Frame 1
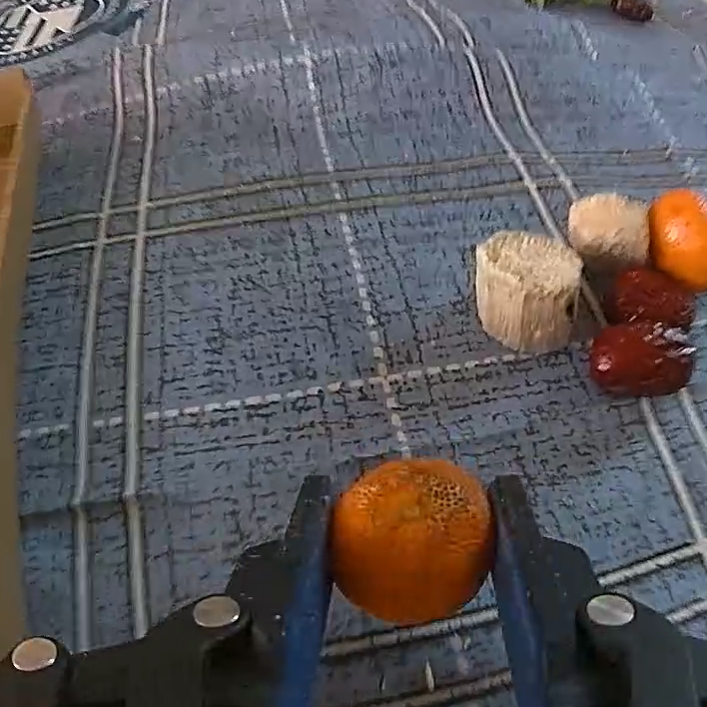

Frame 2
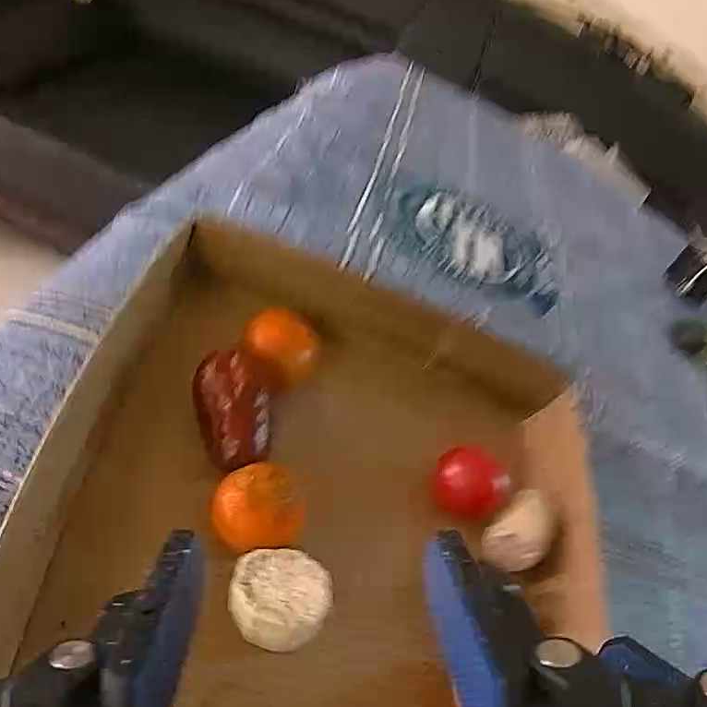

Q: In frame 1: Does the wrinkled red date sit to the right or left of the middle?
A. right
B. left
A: A
